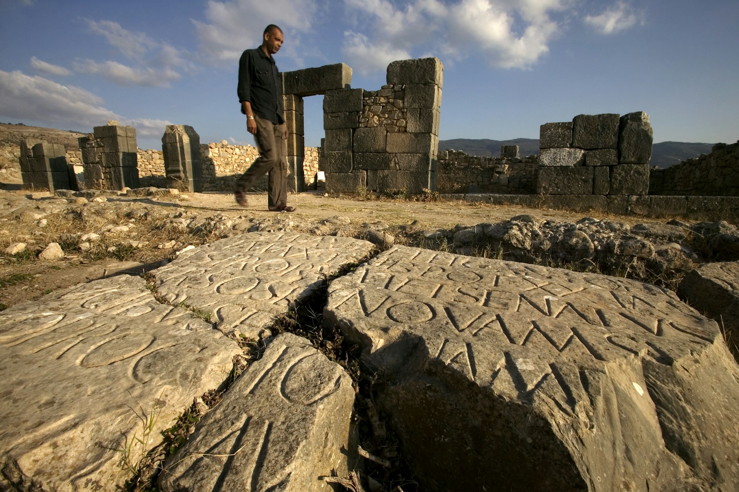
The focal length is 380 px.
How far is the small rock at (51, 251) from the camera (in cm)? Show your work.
Edges: (38, 257), (64, 252)
Physical span ≈ 25.7 cm
Span in the image = √((64 - 38)² + (257 - 252)²) = 26 px
Depth = focal length × physical span / span in the image = 380 × 25.7 / 26 = 375.6 cm
